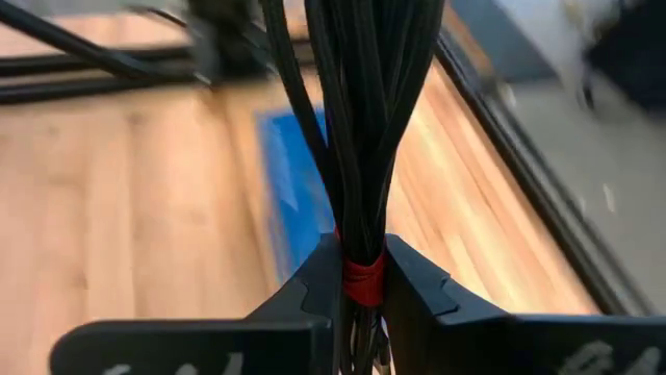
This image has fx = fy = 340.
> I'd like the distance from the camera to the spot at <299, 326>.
35 millimeters
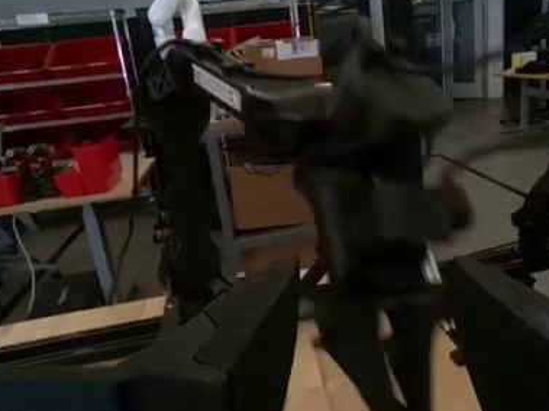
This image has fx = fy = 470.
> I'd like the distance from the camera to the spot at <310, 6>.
5057 millimeters
